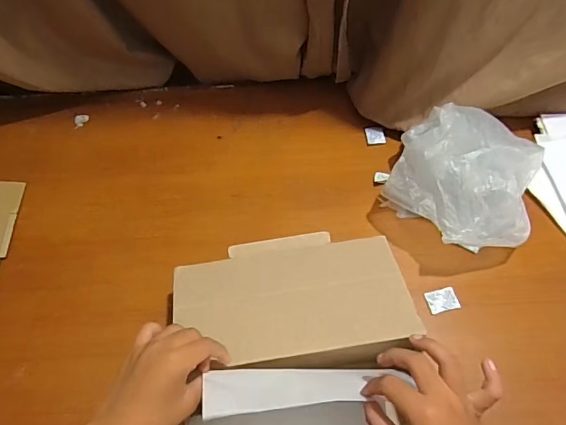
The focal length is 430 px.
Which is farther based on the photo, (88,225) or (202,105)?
(202,105)

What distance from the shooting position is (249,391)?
1.335 ft

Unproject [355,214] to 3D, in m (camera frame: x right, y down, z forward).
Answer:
(0.107, 0.002, 0.655)

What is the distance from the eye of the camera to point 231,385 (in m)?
0.414

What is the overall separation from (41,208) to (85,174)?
0.080 meters

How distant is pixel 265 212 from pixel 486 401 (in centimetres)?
39.0

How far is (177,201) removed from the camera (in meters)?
0.655

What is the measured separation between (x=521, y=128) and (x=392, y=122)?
21.1 cm

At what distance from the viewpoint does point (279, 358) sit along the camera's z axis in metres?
0.456

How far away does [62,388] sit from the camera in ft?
1.712

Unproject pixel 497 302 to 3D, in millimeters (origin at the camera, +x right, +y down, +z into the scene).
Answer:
(277, 116, 577)

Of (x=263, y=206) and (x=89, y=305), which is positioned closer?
(x=89, y=305)

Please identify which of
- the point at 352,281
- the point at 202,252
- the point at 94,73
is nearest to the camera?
the point at 352,281

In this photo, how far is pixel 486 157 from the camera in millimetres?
546

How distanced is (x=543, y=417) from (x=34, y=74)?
823 mm

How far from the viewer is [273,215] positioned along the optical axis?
0.666m

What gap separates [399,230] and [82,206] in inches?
18.45

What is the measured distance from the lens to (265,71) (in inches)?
28.51

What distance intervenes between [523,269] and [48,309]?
636 mm

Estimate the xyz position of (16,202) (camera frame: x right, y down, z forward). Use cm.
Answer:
(-40.5, -1.6, 64.0)

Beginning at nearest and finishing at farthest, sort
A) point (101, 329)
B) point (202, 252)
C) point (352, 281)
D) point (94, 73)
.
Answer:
point (352, 281) → point (101, 329) → point (202, 252) → point (94, 73)

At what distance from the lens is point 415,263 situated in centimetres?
61.1

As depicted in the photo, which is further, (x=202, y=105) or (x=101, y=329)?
(x=202, y=105)
